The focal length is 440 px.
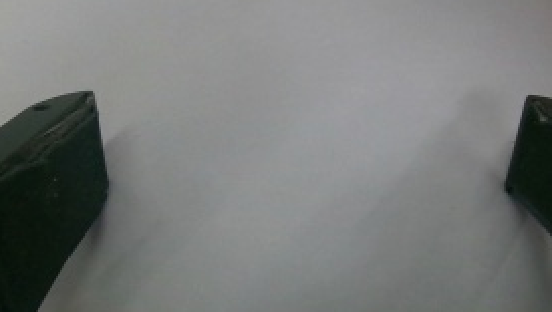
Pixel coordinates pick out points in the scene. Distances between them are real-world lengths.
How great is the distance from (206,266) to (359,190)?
0.034m

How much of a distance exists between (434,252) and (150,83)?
7.0 centimetres

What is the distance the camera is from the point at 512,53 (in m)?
0.103

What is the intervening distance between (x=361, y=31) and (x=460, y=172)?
0.040m

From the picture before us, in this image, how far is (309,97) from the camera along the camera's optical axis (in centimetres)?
9.7

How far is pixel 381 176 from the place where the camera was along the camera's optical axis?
0.092 metres

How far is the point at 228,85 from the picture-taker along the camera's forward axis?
0.321 feet

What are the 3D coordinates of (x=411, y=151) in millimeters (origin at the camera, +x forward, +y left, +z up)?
(94, -29, 1)

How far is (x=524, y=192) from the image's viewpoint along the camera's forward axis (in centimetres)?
8.5

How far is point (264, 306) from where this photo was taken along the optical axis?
8.2 centimetres

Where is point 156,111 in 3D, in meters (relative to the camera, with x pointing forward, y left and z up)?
(0.095, 0.026, 0.010)

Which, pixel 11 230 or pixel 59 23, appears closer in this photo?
pixel 11 230

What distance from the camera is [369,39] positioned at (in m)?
0.103

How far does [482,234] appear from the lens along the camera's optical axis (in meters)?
0.088

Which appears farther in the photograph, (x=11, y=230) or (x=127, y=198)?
(x=127, y=198)

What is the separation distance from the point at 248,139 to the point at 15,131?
0.141 ft

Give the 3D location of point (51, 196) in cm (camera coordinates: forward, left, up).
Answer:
(6.9, 3.5, -0.6)

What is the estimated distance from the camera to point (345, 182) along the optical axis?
0.298 feet

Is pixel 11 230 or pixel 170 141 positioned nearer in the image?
pixel 11 230

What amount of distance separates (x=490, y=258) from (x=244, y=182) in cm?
5.1

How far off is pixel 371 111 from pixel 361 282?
0.036 meters
